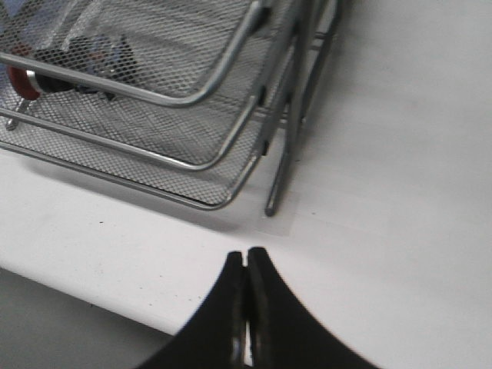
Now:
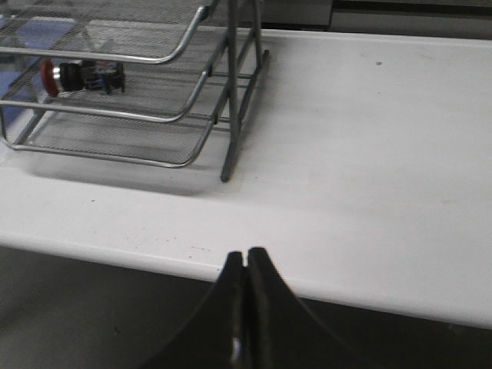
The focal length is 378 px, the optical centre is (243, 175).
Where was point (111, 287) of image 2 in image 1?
hidden
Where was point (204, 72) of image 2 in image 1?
[253, 97]
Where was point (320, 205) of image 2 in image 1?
[400, 276]
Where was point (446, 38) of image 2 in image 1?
out of view
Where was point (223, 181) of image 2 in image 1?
[268, 214]
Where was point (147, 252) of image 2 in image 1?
[163, 315]
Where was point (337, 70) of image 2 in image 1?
[454, 28]
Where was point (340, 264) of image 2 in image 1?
out of view
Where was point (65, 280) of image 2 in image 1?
hidden
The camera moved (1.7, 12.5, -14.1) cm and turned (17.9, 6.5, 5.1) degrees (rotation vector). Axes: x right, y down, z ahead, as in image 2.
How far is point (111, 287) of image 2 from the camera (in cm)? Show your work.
Same point in image 1: hidden, so can't triangulate
Depth by eye ≈ 120.1 cm
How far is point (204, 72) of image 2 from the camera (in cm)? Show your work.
Same point in image 1: (253, 97)
Lens distortion: small
With the camera's turn undone = (253, 97) rotated by (-17.9, -6.5, -5.1) degrees = (208, 218)
Parallax in y = 218 - 72 = 146 px
Pixels from centre = 218 - 175 = 43 px
Depth = (focal length · move down - pixels from centre · move ahead) / parallax = (378 · 12.5 - 43 · (-14.1)) / 146 = (4725 - (-606.3)) / 146 = 5331.3 / 146 = 36.5 cm
